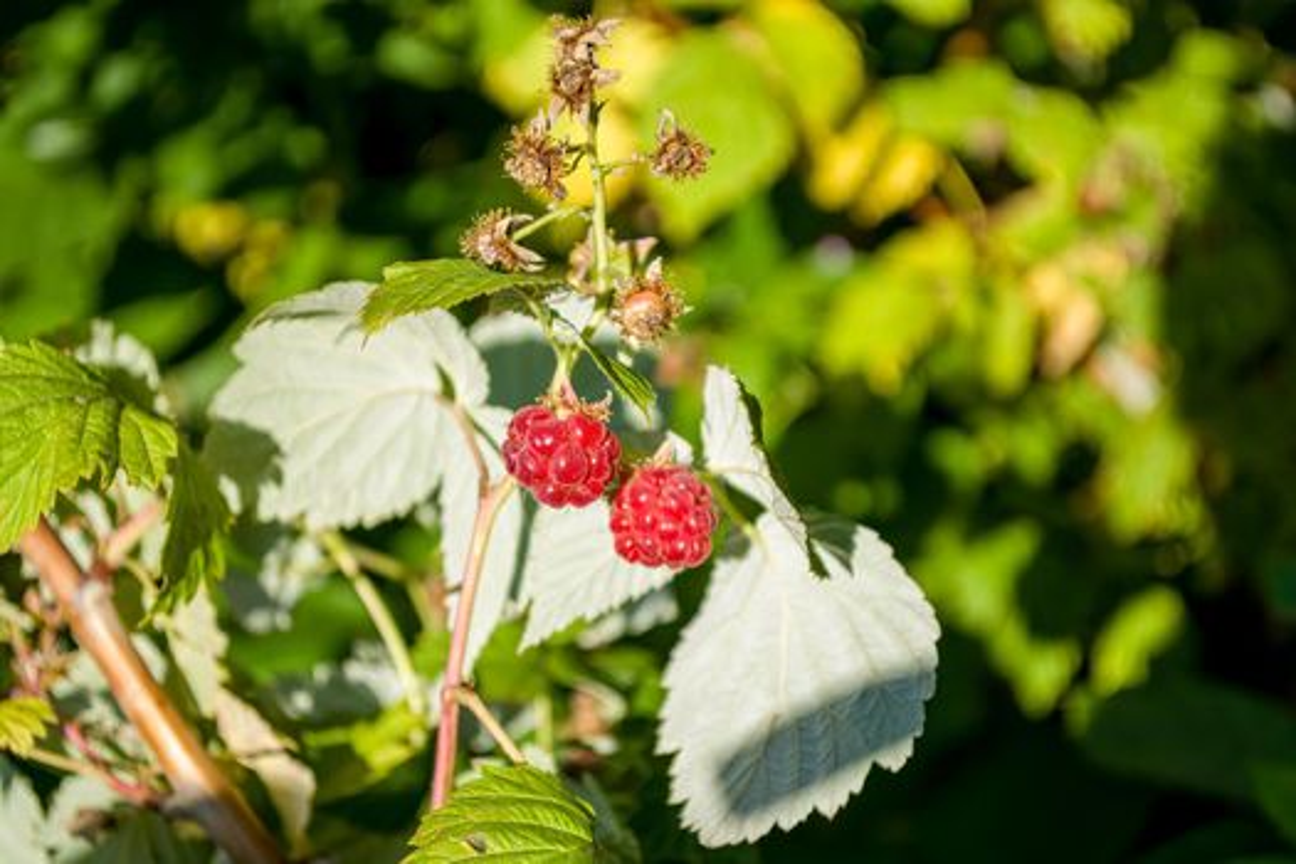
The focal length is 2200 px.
1. Can I get the width of the red raspberry seen at (561, 455)? I need it in centimetres. Reply in plain English.
About 1.6 cm, judging by the image.
2. Can I get the width of the green leaf seen at (796, 682)? I need it in centimetres. Reply in plain English.
Somewhere near 3.9 cm.
3. The length of the dried seed head seen at (578, 62) is what? I need it in centimetres. Reply in plain English.
It comes to about 1.4 cm.
4. How wide does the hand have to open to take the dried seed head seen at (578, 62)? I need it in centimetres. Reply in plain English.
Best guess: 0.9 cm.
5. Compute the depth of the dried seed head seen at (578, 62) in camera coordinates. I need it in centimetres. Reply in plain English.
32.1 cm from the camera.
6. how far away is the reddish stem seen at (462, 640) from the camera in this shot
I need it in centimetres. Reply in plain English.
I'd estimate 33.3 cm.
7. Give me the width of the reddish stem seen at (462, 640), please. I need it in centimetres. Reply in plain English.
Around 0.3 cm across.
